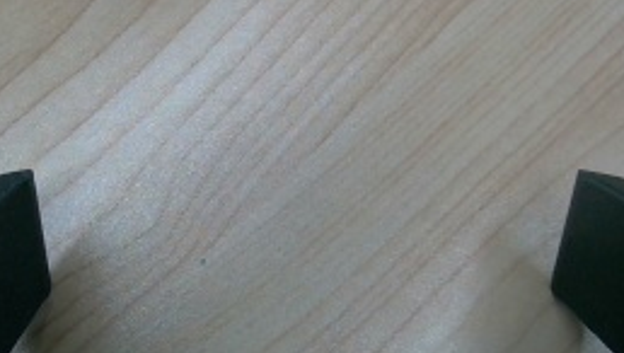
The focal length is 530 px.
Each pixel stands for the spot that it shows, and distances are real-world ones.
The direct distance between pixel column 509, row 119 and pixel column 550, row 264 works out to 3.1 cm.
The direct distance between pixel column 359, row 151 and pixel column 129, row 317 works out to 5.4 cm.
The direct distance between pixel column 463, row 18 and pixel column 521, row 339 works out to 7.3 cm.
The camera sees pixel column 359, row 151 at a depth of 10.8 cm.
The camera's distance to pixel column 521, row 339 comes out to 9.4 cm.
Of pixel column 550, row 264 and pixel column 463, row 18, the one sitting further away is pixel column 463, row 18.
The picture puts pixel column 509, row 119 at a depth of 11.5 cm.
